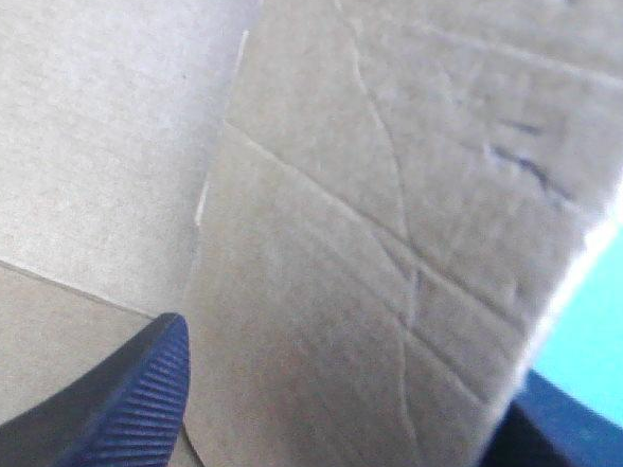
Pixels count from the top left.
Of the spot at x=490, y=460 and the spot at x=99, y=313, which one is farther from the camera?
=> spot at x=99, y=313
